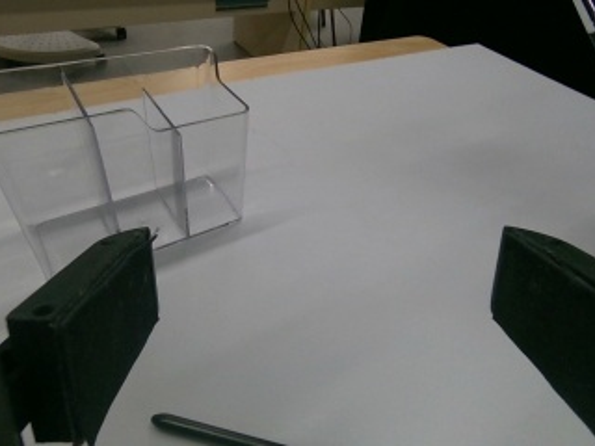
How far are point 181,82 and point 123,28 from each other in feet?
6.786

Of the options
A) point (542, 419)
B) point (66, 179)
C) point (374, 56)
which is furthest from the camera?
point (374, 56)

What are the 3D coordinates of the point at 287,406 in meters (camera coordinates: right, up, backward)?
(-0.005, -0.089, -0.195)

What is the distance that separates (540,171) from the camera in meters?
0.382

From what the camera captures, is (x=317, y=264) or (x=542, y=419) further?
(x=317, y=264)

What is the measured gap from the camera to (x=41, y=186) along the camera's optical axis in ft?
0.599

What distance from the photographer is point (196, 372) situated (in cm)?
20.0

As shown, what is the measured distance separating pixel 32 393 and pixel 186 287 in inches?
6.99

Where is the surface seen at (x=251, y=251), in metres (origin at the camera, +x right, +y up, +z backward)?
(-0.030, -0.019, -0.264)

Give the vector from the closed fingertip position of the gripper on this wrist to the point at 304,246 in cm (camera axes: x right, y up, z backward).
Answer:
(-0.2, -0.9, -16.1)

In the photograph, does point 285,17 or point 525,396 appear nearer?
point 525,396

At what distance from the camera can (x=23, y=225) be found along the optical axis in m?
0.191

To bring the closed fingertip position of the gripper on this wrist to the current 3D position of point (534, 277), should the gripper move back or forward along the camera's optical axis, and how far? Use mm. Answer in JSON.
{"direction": "back", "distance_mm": 32}

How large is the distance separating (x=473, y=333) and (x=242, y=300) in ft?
0.449

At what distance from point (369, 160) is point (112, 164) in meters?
0.226

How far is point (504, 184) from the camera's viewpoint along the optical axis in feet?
1.176

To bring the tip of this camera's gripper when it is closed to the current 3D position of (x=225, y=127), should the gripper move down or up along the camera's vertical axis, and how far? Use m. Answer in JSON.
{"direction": "up", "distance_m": 0.060}

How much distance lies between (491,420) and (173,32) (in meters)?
2.308

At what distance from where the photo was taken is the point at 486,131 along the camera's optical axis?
0.428 meters

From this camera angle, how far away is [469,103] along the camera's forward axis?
47.4 cm

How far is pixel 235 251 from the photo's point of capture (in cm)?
26.2

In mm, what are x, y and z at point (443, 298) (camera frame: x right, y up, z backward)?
(91, -47, -257)

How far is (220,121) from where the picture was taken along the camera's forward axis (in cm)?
21.7

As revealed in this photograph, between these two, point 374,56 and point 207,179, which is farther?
point 374,56

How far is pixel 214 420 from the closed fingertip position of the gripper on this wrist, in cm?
12.0

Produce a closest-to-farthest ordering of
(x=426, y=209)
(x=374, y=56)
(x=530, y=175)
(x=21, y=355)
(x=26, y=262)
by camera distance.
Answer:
(x=21, y=355) < (x=26, y=262) < (x=426, y=209) < (x=530, y=175) < (x=374, y=56)

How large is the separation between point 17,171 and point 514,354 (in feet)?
0.894
